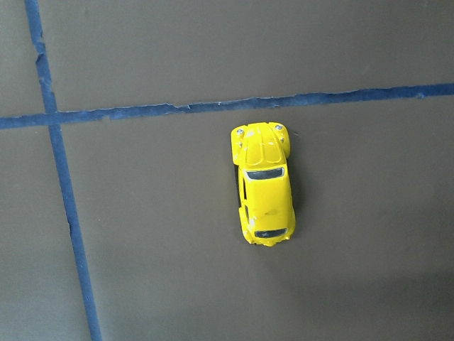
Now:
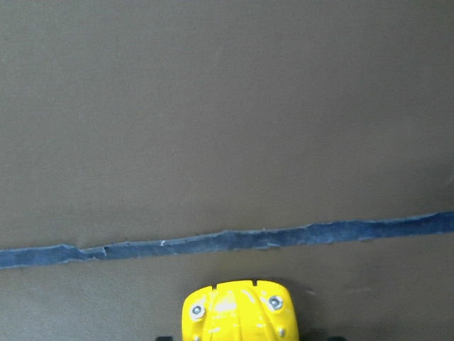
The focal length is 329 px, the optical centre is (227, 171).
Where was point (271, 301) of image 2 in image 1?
[276, 126]
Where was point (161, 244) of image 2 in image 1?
[218, 104]
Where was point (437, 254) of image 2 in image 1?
[359, 112]
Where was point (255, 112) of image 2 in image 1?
[270, 33]
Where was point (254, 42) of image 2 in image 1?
out of view
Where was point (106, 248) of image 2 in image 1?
[189, 105]
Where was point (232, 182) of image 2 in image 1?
[257, 70]
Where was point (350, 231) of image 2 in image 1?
[315, 98]
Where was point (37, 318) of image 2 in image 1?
[147, 147]
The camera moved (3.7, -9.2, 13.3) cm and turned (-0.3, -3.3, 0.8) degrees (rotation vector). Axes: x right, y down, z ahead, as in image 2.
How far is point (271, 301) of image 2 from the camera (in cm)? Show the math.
In image 1: (276, 126)
Lens distortion: small
Corrected for the turn = (276, 126) rotated by (0.3, 3.3, -0.8) degrees = (295, 123)
Disparity in y = 123 − 301 = -178 px
Pixels from centre = 123 − 171 = -48 px
Depth = (focal length × move down − pixels from centre × move ahead) / disparity = (329 × (-9.2) − (-48) × 13.3) / (-178) = (-3026.8 − (-638.4)) / (-178) = -2388.4 / (-178) = 13.4 cm
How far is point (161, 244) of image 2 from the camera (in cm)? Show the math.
In image 1: (218, 104)
Lens distortion: small
Corrected for the turn = (218, 104) rotated by (0.3, 3.3, -0.8) degrees = (236, 102)
Disparity in y = 102 − 244 = -142 px
Pixels from centre = 102 − 171 = -69 px
Depth = (focal length × move down − pixels from centre × move ahead) / disparity = (329 × (-9.2) − (-69) × 13.3) / (-142) = (-3026.8 − (-917.7)) / (-142) = -2109.1 / (-142) = 14.9 cm
